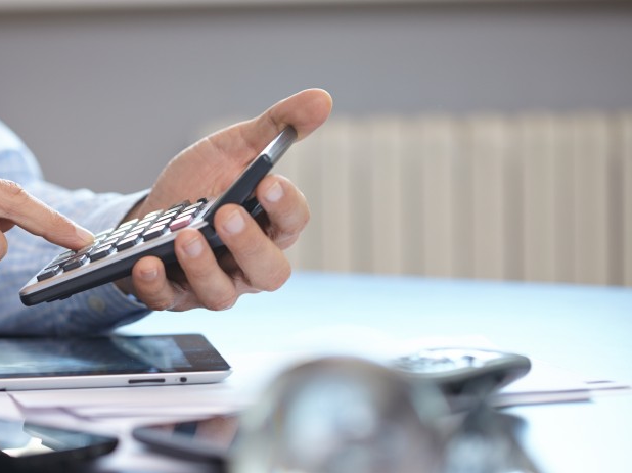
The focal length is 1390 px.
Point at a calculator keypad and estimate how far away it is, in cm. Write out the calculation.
Location: (126, 237)
Opposite edges: (36, 276), (206, 202)
Span in pixels = √((206 - 36)² + (276 - 202)²) = 185 px
Physical span ≈ 10.0 cm
Depth = focal length · physical span / span in pixels = 1390 · 10.0 / 185 = 75.1 cm
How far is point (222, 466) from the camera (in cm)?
51.9
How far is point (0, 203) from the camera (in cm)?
75.7
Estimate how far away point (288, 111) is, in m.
0.812
